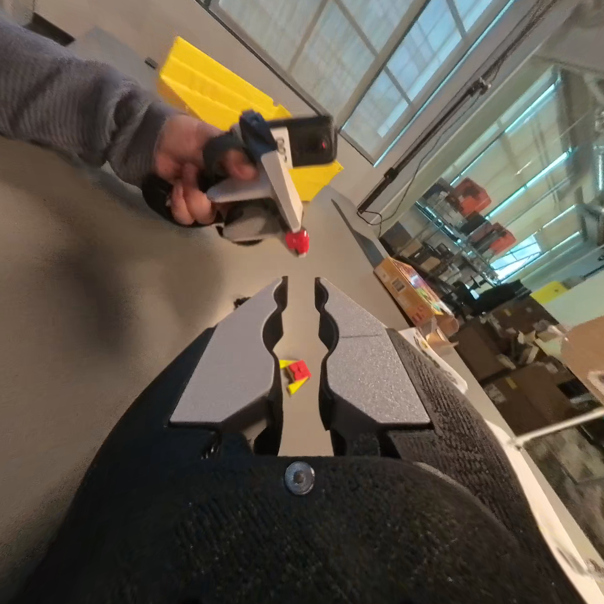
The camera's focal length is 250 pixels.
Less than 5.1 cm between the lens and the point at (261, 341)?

no

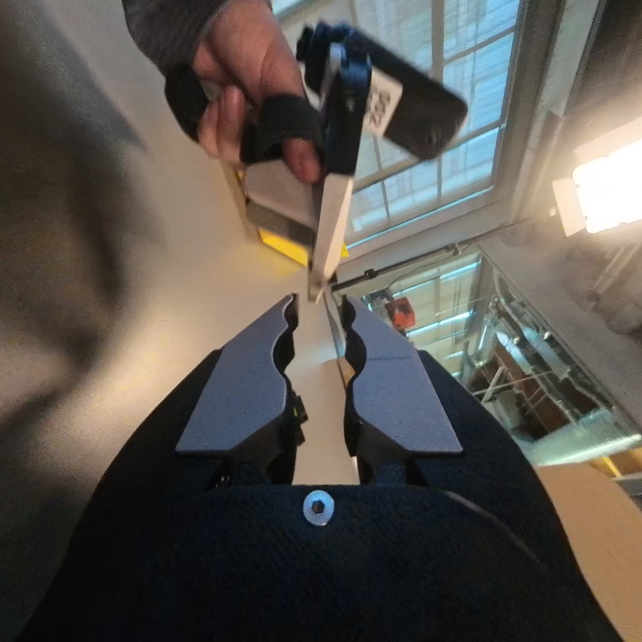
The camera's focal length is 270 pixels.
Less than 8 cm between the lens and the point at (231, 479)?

yes

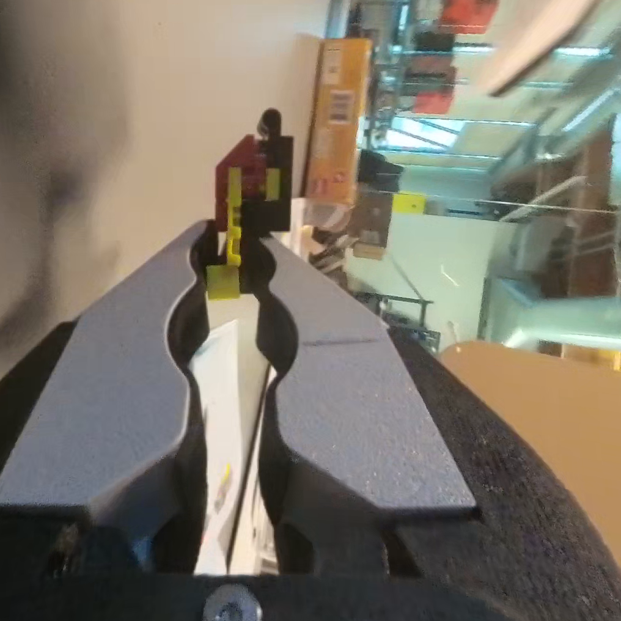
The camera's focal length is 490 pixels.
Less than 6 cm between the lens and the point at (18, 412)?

no

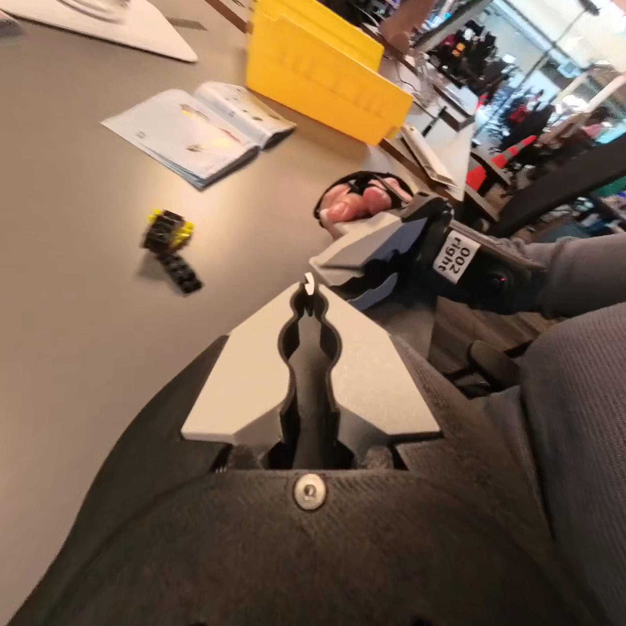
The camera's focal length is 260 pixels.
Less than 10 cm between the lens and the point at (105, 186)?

no

